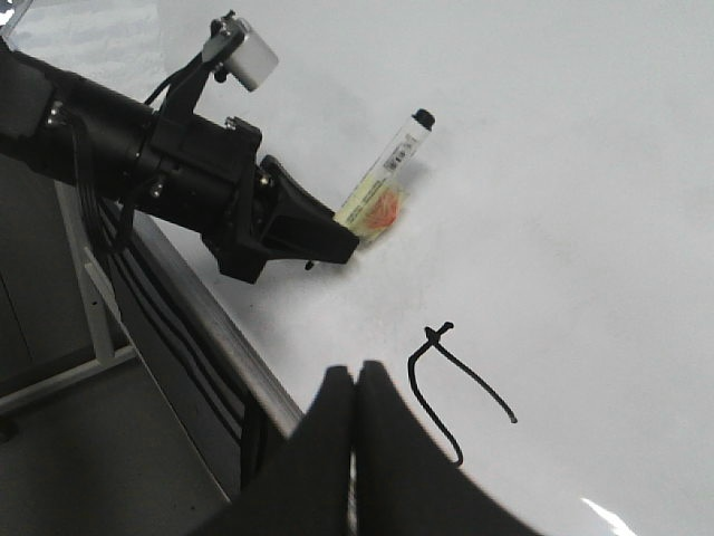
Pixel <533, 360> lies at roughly 31.2 cm from the camera.
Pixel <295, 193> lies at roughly 33.3 cm from the camera.
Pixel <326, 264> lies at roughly 39.3 cm from the camera.
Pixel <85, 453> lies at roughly 119.9 cm from the camera.
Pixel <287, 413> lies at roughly 37.3 cm from the camera.
